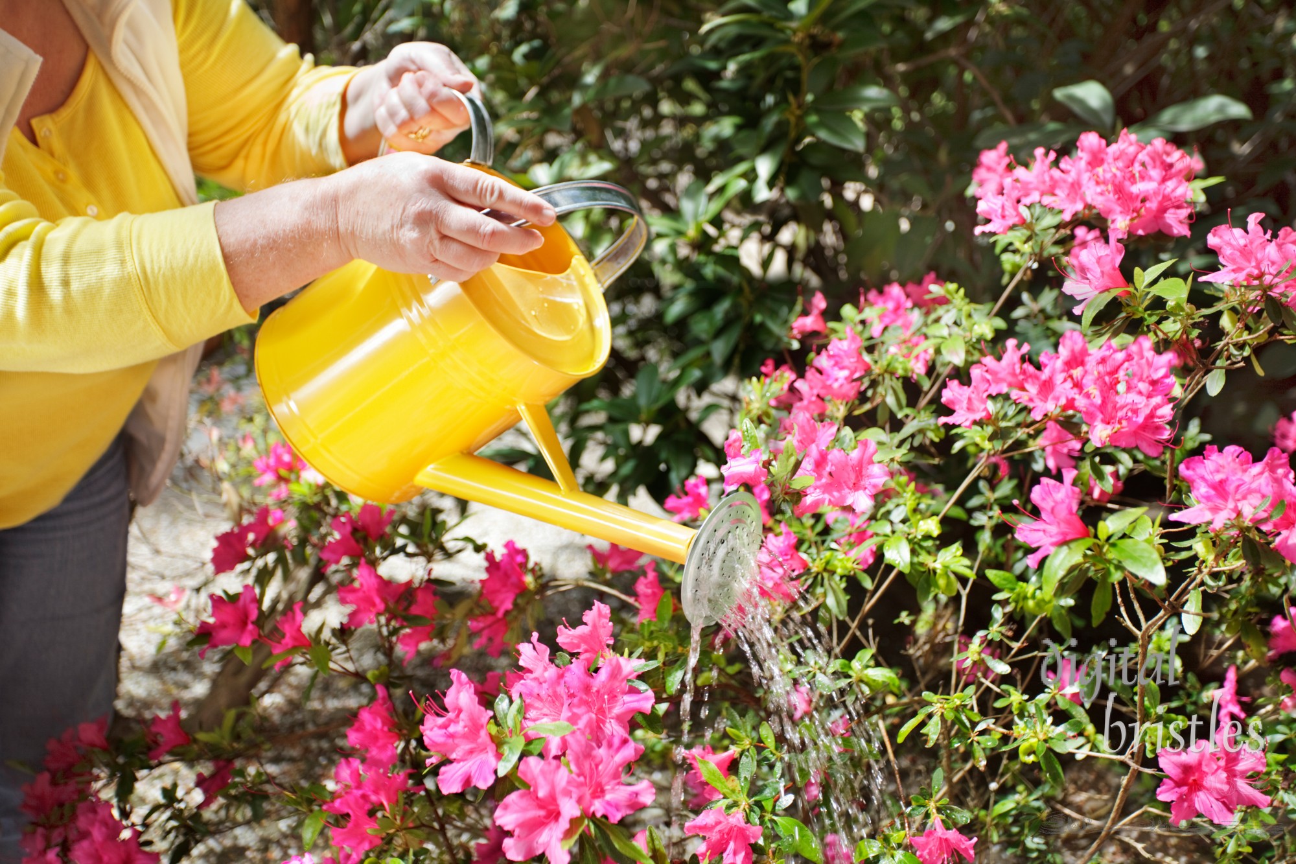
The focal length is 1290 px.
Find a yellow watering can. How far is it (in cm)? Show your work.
Pixel: (474, 384)
Edges: (299, 295), (758, 528)
Size in the image = sqrt((758 - 299)^2 + (528 - 295)^2) = 515 px
Actual size ≈ 35.4 cm
Depth = focal length * actual size / size in the image = 1290 * 35.4 / 515 = 88.7 cm
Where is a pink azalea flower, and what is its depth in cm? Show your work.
Pixel: (460, 738)
Edges: (452, 669), (466, 787)
Size in the image = sqrt((466 - 452)^2 + (787 - 669)^2) = 119 px
Actual size ≈ 7.3 cm
Depth = focal length * actual size / size in the image = 1290 * 7.3 / 119 = 79.1 cm
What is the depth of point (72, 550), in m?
1.133
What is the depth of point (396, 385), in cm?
88.0
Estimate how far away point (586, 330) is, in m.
0.907
